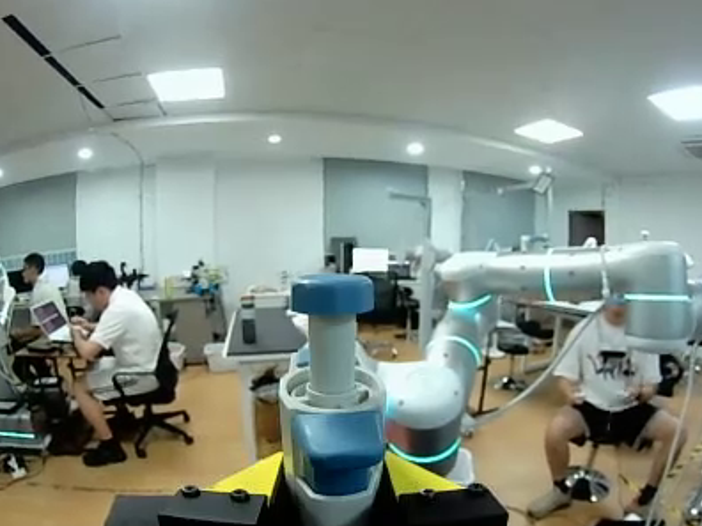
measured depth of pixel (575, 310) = 2832 millimeters
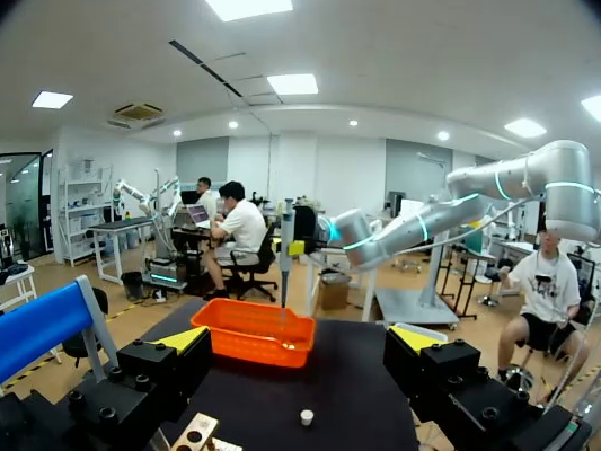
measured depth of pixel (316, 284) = 2894 millimeters
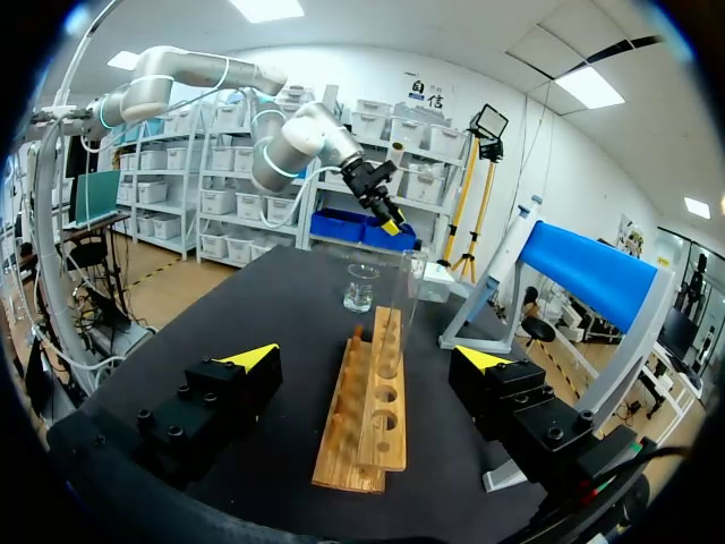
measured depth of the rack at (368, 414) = 166 millimeters
